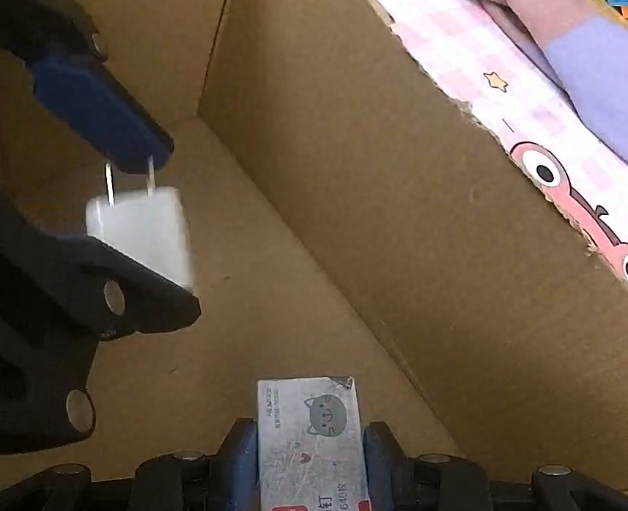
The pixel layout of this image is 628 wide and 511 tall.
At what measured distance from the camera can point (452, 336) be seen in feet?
0.609

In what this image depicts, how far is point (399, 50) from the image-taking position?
0.151 metres

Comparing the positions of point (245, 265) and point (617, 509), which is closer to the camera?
point (617, 509)

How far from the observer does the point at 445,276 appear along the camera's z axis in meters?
0.176

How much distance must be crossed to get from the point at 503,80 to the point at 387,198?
23.7 centimetres

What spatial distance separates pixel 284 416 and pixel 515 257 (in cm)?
7.9

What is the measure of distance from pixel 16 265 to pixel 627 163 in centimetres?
42.0

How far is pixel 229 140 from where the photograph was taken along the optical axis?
0.242m

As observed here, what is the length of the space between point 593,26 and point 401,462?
38.0 cm

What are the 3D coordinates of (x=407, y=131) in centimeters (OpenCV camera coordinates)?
(2.8, -3.8, 16.2)

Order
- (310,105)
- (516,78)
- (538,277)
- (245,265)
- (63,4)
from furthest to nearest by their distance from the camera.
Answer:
(516,78) → (245,265) → (310,105) → (538,277) → (63,4)

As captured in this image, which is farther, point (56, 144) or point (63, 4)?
point (56, 144)

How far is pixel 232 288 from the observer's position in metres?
0.219

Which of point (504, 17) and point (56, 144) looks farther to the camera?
point (504, 17)

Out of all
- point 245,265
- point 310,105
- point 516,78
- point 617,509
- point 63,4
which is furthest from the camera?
point 516,78

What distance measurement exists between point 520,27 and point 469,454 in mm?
342

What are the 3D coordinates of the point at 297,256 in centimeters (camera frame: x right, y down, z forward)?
(-0.7, 0.0, 23.4)

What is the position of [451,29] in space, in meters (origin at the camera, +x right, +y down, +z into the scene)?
(0.101, -0.168, 0.373)

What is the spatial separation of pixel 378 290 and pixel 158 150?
0.098 meters

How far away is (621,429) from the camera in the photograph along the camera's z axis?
140 mm

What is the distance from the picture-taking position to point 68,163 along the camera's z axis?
215 millimetres

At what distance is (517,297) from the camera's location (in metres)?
0.156

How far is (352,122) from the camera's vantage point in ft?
0.584
